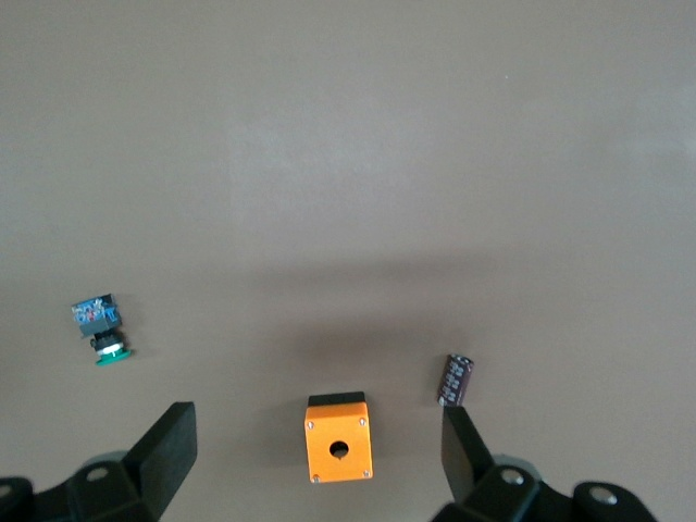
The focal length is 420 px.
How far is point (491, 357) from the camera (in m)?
0.531
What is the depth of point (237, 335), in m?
0.516
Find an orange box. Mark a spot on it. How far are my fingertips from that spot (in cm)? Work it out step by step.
Where the fingertips would meet: at (322, 415), depth ~ 16.4 cm
Orange box: at (337, 419), depth ~ 47.2 cm
Ahead = object depth - fingertip depth = 47.2 - 16.4 = 30.8 cm
Right of the fingertips ~ -0.4 cm
Down from the fingertips ~ 11.6 cm
Distance = sqrt(ahead**2 + right**2 + down**2) = sqrt(30.8**2 + (-0.4)**2 + 11.6**2) = 32.9 cm
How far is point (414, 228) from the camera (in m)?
0.504
